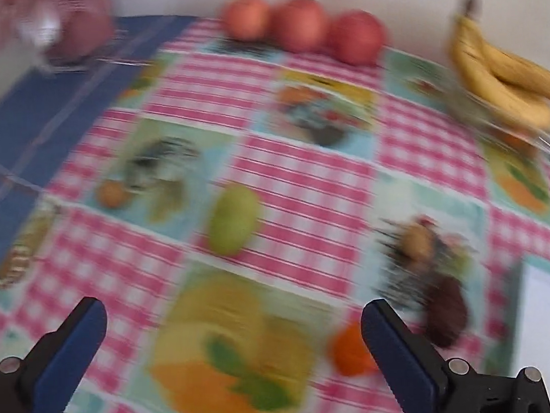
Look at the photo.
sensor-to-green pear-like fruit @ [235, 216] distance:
20 cm
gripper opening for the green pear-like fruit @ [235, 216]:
3 cm
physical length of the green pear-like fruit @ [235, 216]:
5 cm
